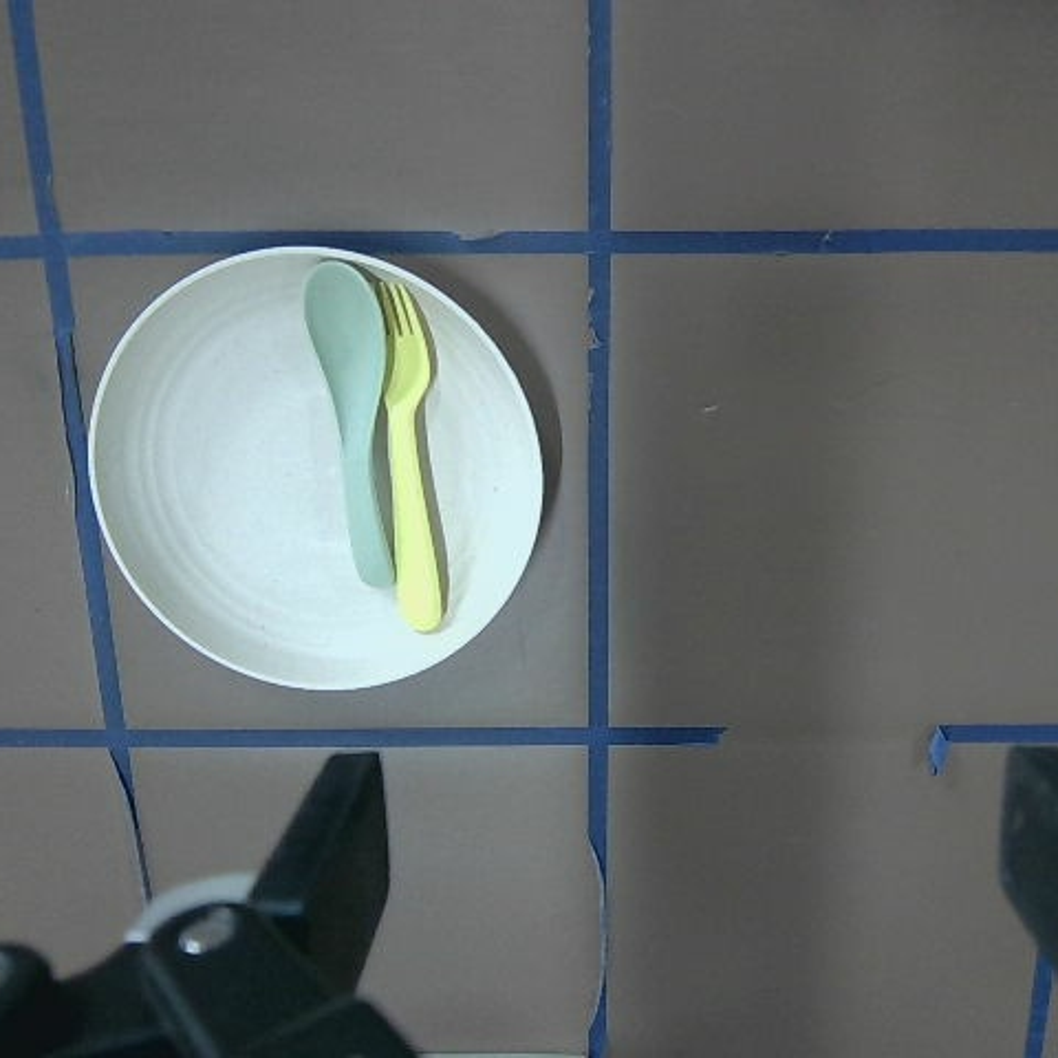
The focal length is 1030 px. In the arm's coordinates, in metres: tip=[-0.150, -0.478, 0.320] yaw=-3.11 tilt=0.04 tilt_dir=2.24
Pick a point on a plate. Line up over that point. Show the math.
Plate: pixel (214, 439)
Going straight down, the gripper lands at: (640, 440)
Error right in the picture ≈ -0.194 m
Error up in the picture ≈ 0.004 m
Picture right, in the arm's axes = (cos(yaw), sin(yaw)) = (cos(-3.11), sin(-3.11)) = (-1.000, -0.032)
Picture up, in the arm's axes = (-sin(yaw), cos(yaw)) = (0.032, -1.000)
Move = error right · picture right + error up · picture up = -0.194 · (-1.000, -0.032) + 0.004 · (0.032, -1.000) = (0.194, 0.002) m
New position = tip + move = (-0.150, -0.478) + (0.194, 0.002) = (0.044, -0.476) m
Distance to move = √(0.194² + 0.002²) = 0.194 m
Lined up before the move (within 0.02 m)? 0.194 ≥ 0.02, so no
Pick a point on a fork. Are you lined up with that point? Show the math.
Fork: pixel (411, 364)
Going straight down, the gripper lands at: (640, 440)
Error right in the picture ≈ -0.099 m
Error up in the picture ≈ 0.038 m
Picture right, in the arm's axes = (cos(yaw), sin(yaw)) = (cos(-3.11), sin(-3.11)) = (-1.000, -0.032)
Picture up, in the arm's axes = (-sin(yaw), cos(yaw)) = (0.032, -1.000)
Move = error right · picture right + error up · picture up = -0.099 · (-1.000, -0.032) + 0.038 · (0.032, -1.000) = (0.100, -0.035) m
New position = tip + move = (-0.150, -0.478) + (0.100, -0.035) = (-0.050, -0.513) m
Distance to move = √(0.100² + (-0.035)²) = 0.106 m
Lined up (within 0.02 m)? 0.106 ≥ 0.02, so no
